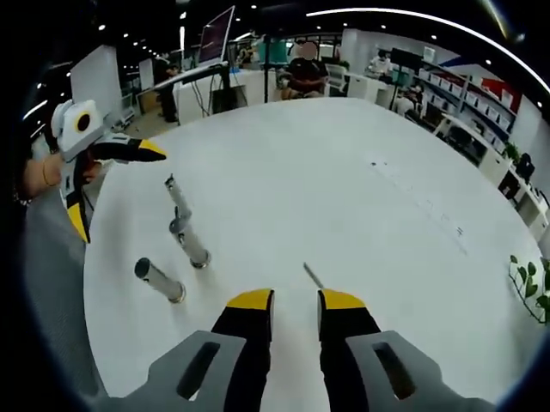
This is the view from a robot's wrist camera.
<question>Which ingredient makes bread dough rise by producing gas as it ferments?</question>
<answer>Yeast</answer>
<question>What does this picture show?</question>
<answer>A wide-angle view from a gripper over a white table with a few metallic cylinders on it, with another gripper at the left and an office in the background.</answer>
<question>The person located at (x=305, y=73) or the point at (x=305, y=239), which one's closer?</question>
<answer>The point at (x=305, y=239)</answer>
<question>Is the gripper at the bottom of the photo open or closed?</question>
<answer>The gripper is open.</answer>
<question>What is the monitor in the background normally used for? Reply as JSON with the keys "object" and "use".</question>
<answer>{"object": "monitor", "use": "displaying images and text from a computer"}</answer>
